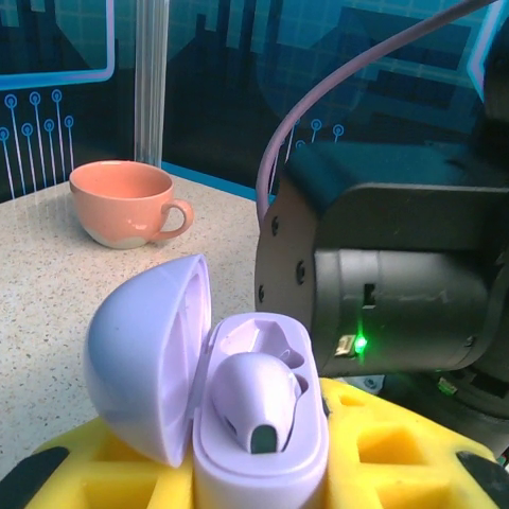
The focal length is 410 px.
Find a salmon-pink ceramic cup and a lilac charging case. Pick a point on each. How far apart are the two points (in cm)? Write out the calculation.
Salmon-pink ceramic cup: pixel (133, 188), depth ≈ 53.0 cm
Lilac charging case: pixel (154, 354), depth ≈ 5.8 cm
Gap across the image ≈ 17.3 cm
Depth gap = 53.0 - 5.8 = 47.2 cm
Total distance = √(gap across the image² + depth gap²) = √(17.3² + 47.2²) = 50.3 cm
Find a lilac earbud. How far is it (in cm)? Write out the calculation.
Position in the image: (256, 389)
Edge pixels: (240, 444), (265, 353)
Apparent size = √((265 - 240)² + (444 - 353)²) = 94 px
True size ≈ 1.4 cm
Distance from the camera = focal length × true size / apparent size = 410 × 1.4 / 94 = 6.1 cm
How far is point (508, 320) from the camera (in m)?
0.134
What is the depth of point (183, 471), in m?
0.060
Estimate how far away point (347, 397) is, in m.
0.077
